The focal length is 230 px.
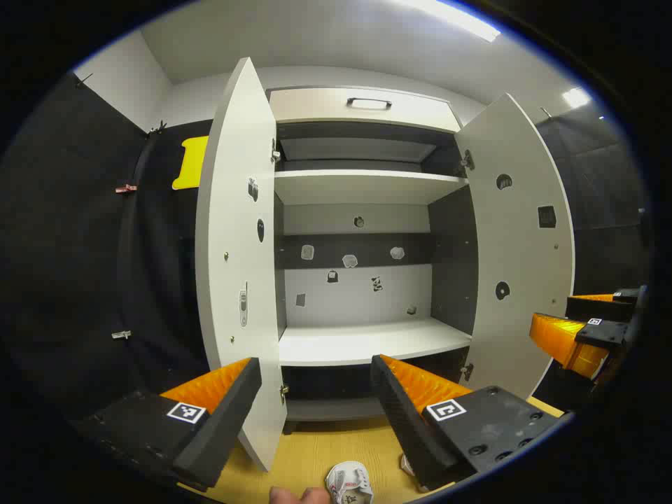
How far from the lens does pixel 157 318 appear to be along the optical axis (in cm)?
67.6

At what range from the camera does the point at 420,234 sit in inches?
29.93

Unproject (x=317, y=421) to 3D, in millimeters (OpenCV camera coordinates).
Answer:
(-29, 469, 398)

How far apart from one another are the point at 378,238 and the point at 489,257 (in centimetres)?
39.6

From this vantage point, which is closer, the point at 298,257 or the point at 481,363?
the point at 481,363

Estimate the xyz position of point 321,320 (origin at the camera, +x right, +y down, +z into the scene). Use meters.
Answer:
(-0.044, 0.261, 0.713)

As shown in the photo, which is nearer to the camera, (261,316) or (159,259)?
(261,316)

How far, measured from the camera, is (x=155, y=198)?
704mm

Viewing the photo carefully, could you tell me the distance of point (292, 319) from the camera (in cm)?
70.4

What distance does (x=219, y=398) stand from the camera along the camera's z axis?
82 mm

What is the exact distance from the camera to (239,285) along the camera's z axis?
0.24m

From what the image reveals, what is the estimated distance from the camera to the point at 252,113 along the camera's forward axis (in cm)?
26.9

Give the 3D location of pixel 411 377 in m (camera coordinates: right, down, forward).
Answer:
(0.047, 0.083, 0.108)

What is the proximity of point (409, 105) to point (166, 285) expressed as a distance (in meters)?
1.11

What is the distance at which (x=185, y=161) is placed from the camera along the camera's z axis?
0.75 m

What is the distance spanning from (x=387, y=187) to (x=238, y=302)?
484 mm

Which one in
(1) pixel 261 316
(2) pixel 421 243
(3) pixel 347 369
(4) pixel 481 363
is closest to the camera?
(1) pixel 261 316

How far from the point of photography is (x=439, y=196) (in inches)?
24.74

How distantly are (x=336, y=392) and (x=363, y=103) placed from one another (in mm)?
889

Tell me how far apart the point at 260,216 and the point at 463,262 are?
517 mm

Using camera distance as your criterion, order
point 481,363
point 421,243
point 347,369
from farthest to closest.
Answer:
point 421,243 → point 347,369 → point 481,363

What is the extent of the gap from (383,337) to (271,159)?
1.867 ft

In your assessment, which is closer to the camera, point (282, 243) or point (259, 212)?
point (259, 212)
